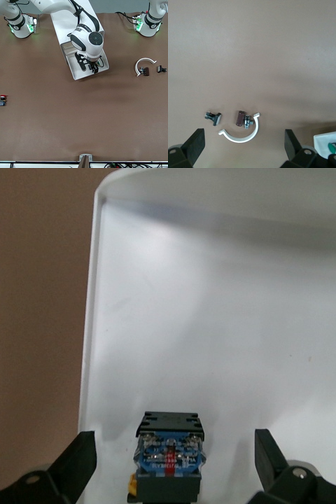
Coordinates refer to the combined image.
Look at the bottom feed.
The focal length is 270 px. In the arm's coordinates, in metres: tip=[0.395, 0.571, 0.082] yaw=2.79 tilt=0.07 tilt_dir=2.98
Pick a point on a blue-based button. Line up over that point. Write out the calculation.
Blue-based button: at (169, 458)
Going straight down, the gripper lands at: (175, 435)
Gap right in the image: about -0.004 m
Gap up in the image: about 0.002 m
Image right, in the arm's axes = (cos(yaw), sin(yaw)) = (cos(2.79), sin(2.79)) = (-0.939, 0.344)
Image up, in the arm's axes = (-sin(yaw), cos(yaw)) = (-0.344, -0.939)
Move = gap right * image right + gap up * image up = -0.004 * (-0.939, 0.344) + 0.002 * (-0.344, -0.939) = (0.003, -0.003) m
New position = tip + move = (0.395, 0.571) + (0.003, -0.003) = (0.398, 0.568) m
Length of the move = sqrt(0.003^2 + (-0.003)^2) = 0.004 m
Lined up to begin with (within 0.02 m)? 0.004 < 0.02, so yes
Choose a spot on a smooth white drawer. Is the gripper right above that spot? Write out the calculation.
Smooth white drawer: at (248, 344)
Going straight down, the gripper lands at: (175, 435)
Gap right in the image: about 0.045 m
Gap up in the image: about 0.055 m
Image right, in the arm's axes = (cos(yaw), sin(yaw)) = (cos(2.79), sin(2.79)) = (-0.939, 0.344)
Image up, in the arm's axes = (-sin(yaw), cos(yaw)) = (-0.344, -0.939)
Move = gap right * image right + gap up * image up = 0.045 * (-0.939, 0.344) + 0.055 * (-0.344, -0.939) = (-0.061, -0.036) m
New position = tip + move = (0.395, 0.571) + (-0.061, -0.036) = (0.334, 0.535) m
Length of the move = sqrt((-0.061)^2 + (-0.036)^2) = 0.071 m
Lined up (within 0.02 m)? 0.071 >= 0.02, so no
